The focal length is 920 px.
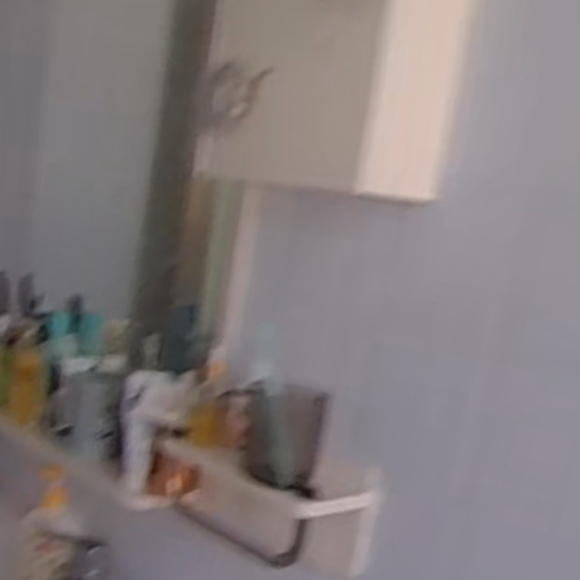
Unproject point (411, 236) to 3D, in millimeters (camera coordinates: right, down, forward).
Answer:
(118, -51, 972)

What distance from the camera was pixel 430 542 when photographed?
37.49 inches

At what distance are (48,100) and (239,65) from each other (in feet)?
1.711

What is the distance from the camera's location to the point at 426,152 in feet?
3.072

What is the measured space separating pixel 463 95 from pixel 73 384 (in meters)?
0.611

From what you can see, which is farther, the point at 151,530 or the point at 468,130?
the point at 151,530

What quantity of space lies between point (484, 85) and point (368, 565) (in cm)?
49.9

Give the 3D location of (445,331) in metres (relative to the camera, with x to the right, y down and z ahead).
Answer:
(0.149, 0.043, 0.942)

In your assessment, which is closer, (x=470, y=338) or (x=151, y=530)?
(x=470, y=338)

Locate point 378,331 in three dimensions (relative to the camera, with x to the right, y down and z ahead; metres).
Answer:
(0.088, 0.045, 0.980)

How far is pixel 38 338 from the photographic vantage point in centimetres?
131.3

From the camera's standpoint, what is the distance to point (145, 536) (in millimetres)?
1169

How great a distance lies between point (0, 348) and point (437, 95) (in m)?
0.760

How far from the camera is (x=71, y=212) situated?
146.1cm

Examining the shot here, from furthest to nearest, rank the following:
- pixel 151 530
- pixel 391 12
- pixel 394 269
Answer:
pixel 151 530 → pixel 394 269 → pixel 391 12

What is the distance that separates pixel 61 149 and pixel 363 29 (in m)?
0.700

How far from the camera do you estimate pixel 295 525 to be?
37.01 inches

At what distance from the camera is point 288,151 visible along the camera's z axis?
37.76 inches

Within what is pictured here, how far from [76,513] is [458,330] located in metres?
0.629

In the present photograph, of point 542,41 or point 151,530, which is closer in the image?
point 542,41

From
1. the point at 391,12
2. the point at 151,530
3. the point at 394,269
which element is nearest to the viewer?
the point at 391,12

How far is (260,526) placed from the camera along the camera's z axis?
995 millimetres

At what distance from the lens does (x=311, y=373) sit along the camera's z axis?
1.006 m
